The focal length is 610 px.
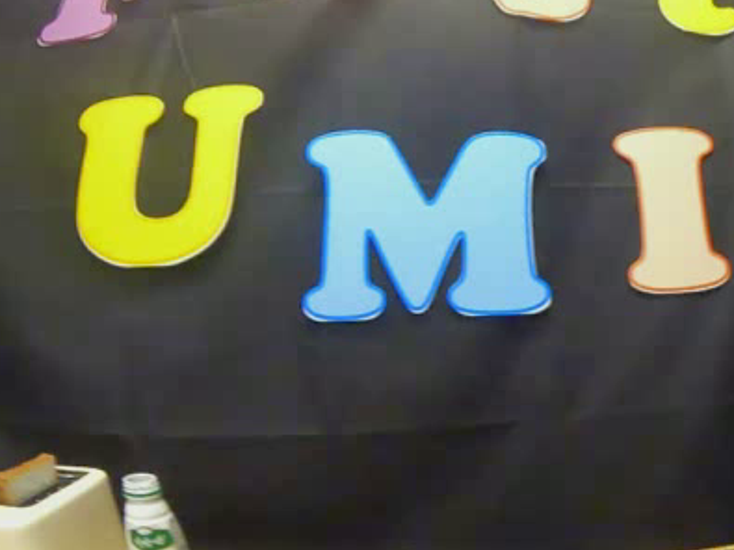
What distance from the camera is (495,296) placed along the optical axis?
2.734 ft

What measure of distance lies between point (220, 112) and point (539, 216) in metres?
0.521

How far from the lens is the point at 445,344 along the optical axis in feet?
2.710

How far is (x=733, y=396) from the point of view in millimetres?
776

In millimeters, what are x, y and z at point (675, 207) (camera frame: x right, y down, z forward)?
(459, -127, 833)

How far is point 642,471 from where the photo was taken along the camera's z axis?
77.4cm

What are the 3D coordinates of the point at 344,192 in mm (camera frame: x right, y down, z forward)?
(-36, -133, 866)

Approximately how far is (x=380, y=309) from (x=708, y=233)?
1.688ft

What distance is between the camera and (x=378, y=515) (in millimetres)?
791

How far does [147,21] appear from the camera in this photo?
0.933m

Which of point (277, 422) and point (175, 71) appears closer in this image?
point (277, 422)

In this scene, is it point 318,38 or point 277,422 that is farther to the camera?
point 318,38

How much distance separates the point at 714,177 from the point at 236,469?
2.887ft

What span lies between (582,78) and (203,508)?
0.937 m

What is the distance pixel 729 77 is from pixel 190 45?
92.0cm

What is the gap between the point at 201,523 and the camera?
80.0 centimetres

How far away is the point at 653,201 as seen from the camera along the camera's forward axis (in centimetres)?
83.8

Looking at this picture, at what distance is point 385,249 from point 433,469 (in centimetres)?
35.2

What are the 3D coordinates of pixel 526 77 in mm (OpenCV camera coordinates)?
(228, -359, 888)

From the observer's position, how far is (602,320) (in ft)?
2.683
